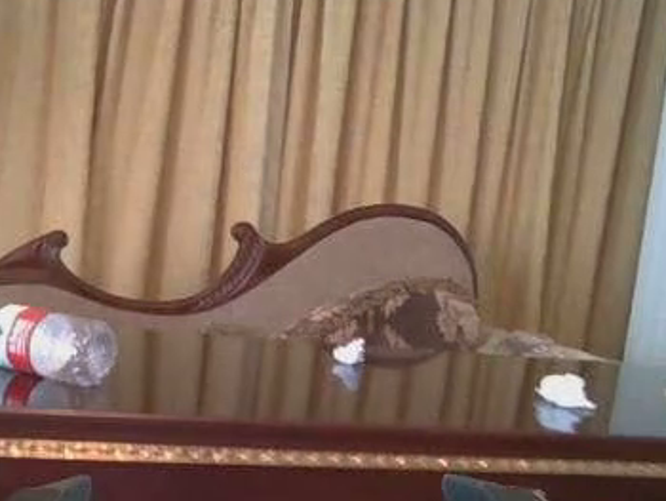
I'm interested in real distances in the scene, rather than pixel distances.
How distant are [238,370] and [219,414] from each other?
187 mm

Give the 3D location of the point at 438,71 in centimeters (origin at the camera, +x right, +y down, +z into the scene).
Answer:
(40.4, -70.1, 311.2)

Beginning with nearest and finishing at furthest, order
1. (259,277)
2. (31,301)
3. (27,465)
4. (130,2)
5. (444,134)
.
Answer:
(27,465) → (31,301) → (259,277) → (130,2) → (444,134)

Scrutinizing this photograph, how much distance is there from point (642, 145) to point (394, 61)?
1.18 m

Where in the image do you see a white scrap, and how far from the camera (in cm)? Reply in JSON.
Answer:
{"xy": [566, 391], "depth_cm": 88.8}

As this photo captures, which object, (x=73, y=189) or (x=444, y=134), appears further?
(x=444, y=134)

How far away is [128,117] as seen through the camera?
2697 millimetres

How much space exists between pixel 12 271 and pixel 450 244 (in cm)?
137.3

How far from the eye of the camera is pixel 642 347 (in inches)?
113.02

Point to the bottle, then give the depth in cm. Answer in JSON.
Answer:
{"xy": [29, 341], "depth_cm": 67.9}

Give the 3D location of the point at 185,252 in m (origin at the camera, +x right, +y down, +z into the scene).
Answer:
(-0.553, 0.007, 2.766)

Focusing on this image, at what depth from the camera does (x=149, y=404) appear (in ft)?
2.19

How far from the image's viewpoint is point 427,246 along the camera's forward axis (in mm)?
2466

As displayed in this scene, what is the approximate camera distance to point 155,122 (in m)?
2.69

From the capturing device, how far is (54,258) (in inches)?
83.11

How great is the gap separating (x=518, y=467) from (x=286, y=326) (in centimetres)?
152.4

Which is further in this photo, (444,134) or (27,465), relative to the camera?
(444,134)

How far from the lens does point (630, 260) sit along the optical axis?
345.8 centimetres

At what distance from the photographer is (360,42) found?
2999mm
